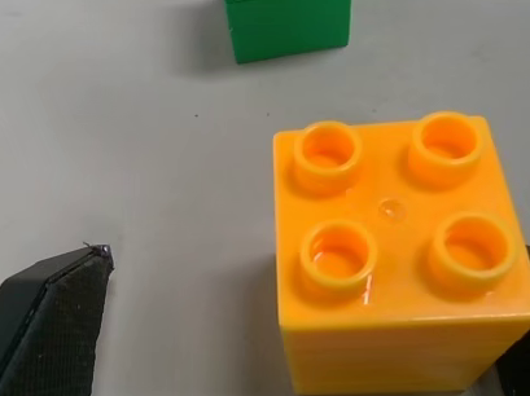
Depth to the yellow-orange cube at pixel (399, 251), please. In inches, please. 2.8
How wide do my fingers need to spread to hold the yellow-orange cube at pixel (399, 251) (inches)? 1.4
